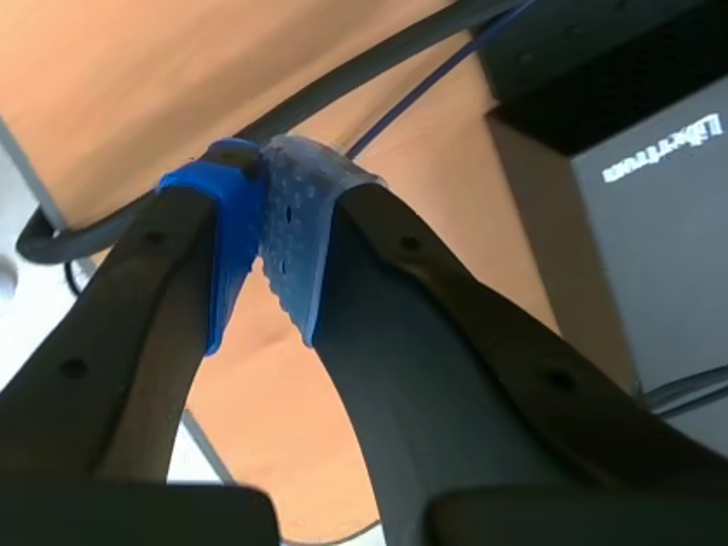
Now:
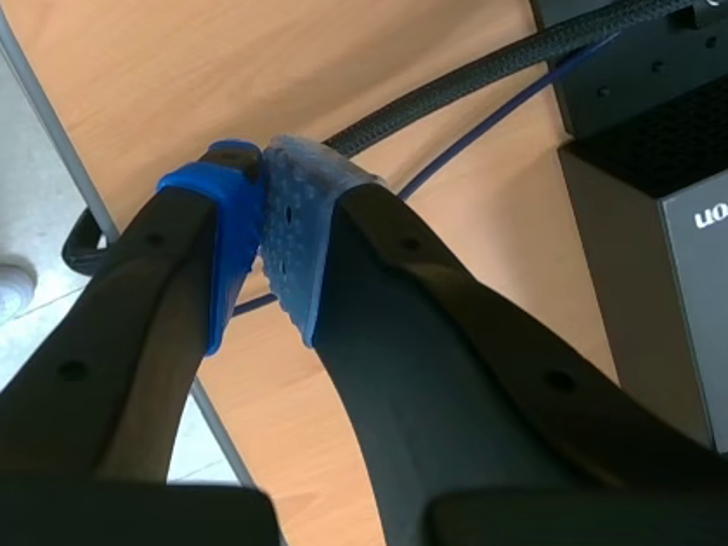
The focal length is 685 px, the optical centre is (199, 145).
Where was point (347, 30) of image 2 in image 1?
[273, 12]
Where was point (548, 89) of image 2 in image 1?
[472, 56]
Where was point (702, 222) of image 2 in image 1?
[611, 177]
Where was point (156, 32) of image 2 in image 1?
[88, 24]
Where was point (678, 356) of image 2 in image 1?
[603, 305]
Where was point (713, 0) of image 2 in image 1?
out of view
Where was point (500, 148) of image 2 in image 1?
[429, 118]
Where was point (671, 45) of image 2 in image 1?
[585, 10]
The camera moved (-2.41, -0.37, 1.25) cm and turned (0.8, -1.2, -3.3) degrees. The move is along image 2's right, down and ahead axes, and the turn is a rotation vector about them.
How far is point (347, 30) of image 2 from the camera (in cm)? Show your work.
In image 1: (273, 12)
Lens distortion: small
With the camera's turn undone = (273, 12) rotated by (-0.8, 1.2, 3.3) degrees = (295, 26)
Shift in x = 295 - 347 = -52 px
Pixels from centre = 295 - 199 = 96 px
Depth = (focal length · move right - pixels from centre · move ahead) / shift = (685 · (-2.41) - 96 · 1.25) / (-52) = (-1650.85 - 120) / (-52) = -1770.85 / (-52) = 34.1 cm
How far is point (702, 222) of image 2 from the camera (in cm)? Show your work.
In image 1: (611, 177)
Lens distortion: too large to triangulate
Depth by eye ≈ 29.4 cm
